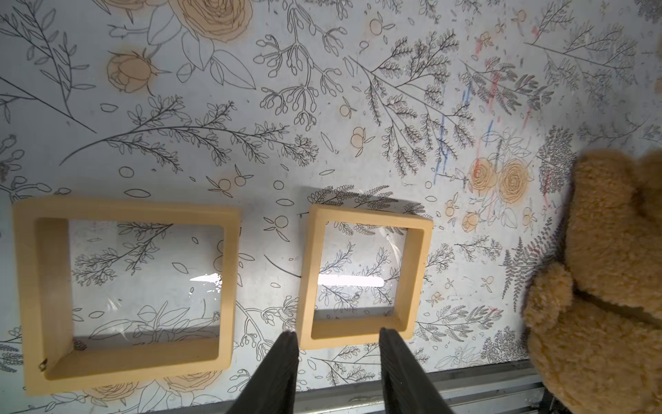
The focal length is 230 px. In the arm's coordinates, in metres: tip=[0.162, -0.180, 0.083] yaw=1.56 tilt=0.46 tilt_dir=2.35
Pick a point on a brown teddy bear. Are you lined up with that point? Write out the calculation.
Brown teddy bear: pixel (609, 268)
Where the gripper would land: (304, 276)
Offset right in the image: about 0.269 m
Offset up in the image: about -0.016 m, after correcting for the viewing angle (in raw pixels, the point is above the landing spot)
Image right, in the arm's axes = (cos(yaw), sin(yaw)) = (cos(1.56), sin(1.56)) = (0.011, 1.000)
Image up, in the arm's axes = (-sin(yaw), cos(yaw)) = (-1.000, 0.011)
Move = offset right * image right + offset up * image up = 0.269 * (0.011, 1.000) + (-0.016) * (-1.000, 0.011) = (0.019, 0.269) m
Target = tip + move = (0.162, -0.180) + (0.019, 0.269) = (0.181, 0.089) m
Distance to move = sqrt(0.019^2 + 0.269^2) = 0.270 m
Lined up (within 0.02 m)? 0.270 >= 0.02, so no
